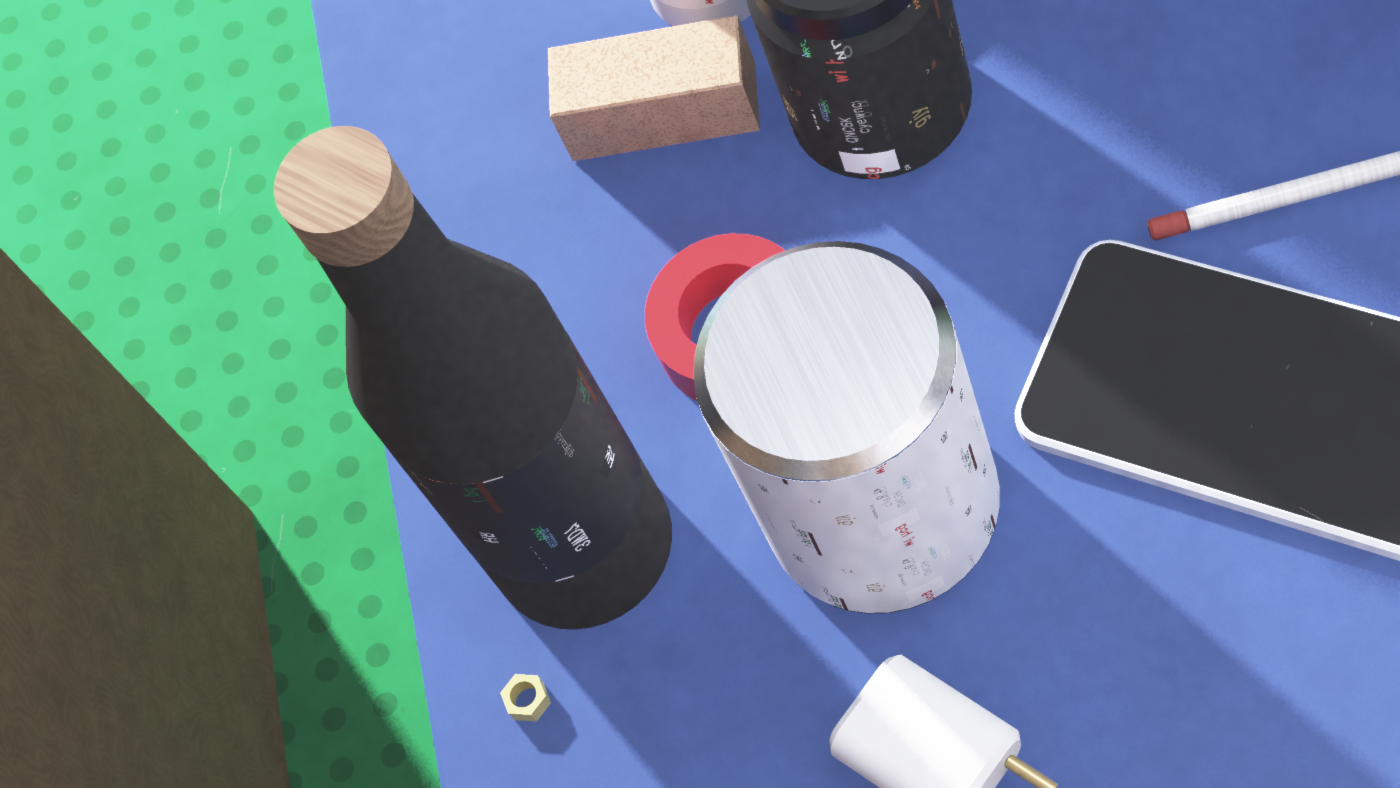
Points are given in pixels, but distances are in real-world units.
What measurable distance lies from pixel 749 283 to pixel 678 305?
0.11 m

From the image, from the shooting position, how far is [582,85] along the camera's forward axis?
0.87 meters

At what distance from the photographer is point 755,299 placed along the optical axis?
0.72 metres

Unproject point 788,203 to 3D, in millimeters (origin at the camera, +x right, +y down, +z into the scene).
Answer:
(30, -64, 864)

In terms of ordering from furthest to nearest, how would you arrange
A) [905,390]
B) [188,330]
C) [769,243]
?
[188,330] > [769,243] > [905,390]

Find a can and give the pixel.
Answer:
(850,424)

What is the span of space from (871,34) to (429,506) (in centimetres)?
21.1

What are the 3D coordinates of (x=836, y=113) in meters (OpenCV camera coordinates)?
(0.043, -0.089, 0.819)

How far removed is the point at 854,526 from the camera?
0.73 metres

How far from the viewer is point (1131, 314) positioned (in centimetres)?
80.9

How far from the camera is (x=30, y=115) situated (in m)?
1.73

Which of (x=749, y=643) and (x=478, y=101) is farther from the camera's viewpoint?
(x=478, y=101)

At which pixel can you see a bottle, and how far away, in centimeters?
(478,392), 68.1 centimeters

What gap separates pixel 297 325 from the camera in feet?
5.29

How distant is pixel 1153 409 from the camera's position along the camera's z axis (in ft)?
2.60

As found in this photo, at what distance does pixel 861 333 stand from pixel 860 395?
0.02 meters

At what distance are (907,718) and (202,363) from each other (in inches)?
37.09

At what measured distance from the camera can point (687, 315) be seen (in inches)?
33.25

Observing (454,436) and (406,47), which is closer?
(454,436)
